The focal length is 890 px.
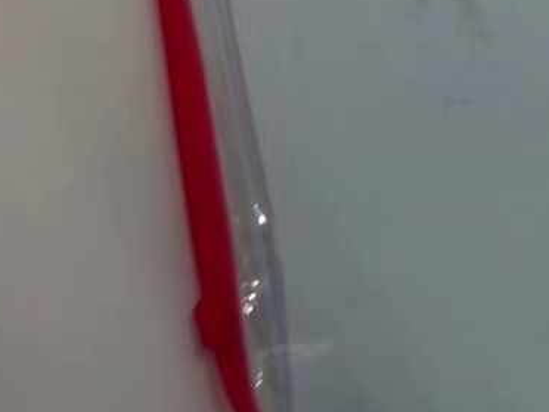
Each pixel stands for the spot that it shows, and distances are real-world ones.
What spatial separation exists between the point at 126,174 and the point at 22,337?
0.047 metres

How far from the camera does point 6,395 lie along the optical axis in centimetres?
18.0

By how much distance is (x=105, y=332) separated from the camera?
195 mm

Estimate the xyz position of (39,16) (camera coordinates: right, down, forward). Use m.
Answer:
(-0.058, -0.047, 0.217)

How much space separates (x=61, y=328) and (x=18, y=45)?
0.229 ft

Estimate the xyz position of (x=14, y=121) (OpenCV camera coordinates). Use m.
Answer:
(-0.060, -0.019, 0.202)

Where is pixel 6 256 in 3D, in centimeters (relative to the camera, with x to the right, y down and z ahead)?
(-5.8, 1.1, 19.0)

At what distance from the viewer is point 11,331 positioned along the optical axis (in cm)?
18.5

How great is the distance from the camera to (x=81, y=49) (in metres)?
0.219

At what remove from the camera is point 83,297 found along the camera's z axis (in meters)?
0.195

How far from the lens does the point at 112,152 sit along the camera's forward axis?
0.696 feet

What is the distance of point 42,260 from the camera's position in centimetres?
19.4

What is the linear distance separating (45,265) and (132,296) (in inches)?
0.83

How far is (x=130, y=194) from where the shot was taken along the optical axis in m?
0.211

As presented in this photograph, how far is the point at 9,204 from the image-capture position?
19.5 centimetres
